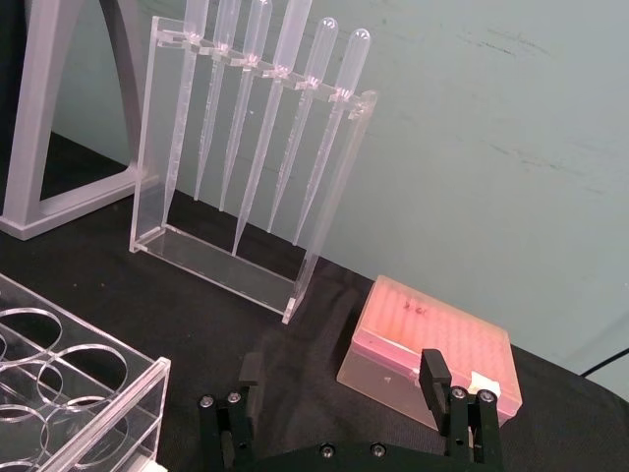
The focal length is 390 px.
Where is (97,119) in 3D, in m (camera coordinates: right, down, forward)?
(-0.473, -0.257, 0.840)

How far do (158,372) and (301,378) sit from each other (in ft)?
0.428

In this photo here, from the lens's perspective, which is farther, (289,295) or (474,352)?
(289,295)

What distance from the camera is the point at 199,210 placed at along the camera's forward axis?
447mm

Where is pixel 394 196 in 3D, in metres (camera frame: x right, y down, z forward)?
(0.127, -0.064, 0.606)

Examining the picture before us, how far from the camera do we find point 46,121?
0.294 m

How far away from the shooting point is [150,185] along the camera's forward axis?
12.80 inches

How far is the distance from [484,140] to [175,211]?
1.362ft

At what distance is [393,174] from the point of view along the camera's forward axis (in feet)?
1.942

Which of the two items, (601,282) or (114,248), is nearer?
(114,248)

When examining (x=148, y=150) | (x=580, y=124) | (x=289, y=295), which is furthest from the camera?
(x=580, y=124)

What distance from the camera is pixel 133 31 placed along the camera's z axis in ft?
1.121

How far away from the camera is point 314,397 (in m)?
0.262

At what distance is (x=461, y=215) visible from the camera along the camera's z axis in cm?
58.2

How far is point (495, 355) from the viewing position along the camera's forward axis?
0.845 ft

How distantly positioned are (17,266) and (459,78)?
52.7 centimetres

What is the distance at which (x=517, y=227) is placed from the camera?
56.1 cm

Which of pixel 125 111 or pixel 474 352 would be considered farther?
pixel 125 111

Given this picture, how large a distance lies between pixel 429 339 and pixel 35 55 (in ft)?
1.112

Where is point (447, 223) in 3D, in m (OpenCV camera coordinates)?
(0.206, -0.020, 0.595)

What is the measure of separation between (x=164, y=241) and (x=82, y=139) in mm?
676

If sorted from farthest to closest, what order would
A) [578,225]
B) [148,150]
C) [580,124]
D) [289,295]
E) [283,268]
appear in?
[578,225], [580,124], [283,268], [289,295], [148,150]

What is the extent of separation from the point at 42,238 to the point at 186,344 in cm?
17.2
